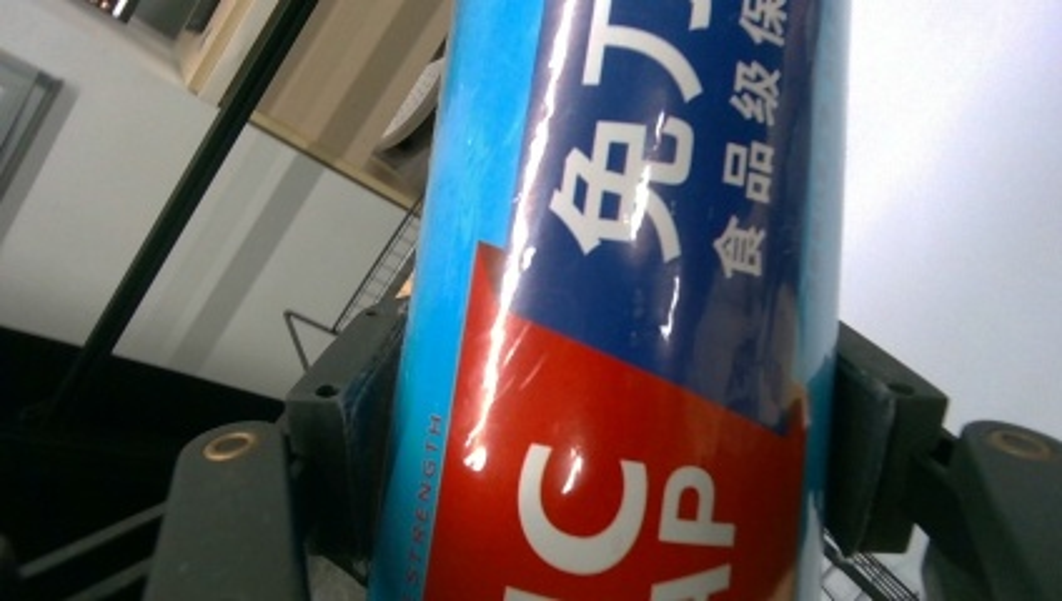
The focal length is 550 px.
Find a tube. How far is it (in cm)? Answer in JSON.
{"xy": [627, 286], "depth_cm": 6.0}
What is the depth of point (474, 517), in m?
0.061
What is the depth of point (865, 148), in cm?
28.2
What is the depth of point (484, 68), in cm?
6.9
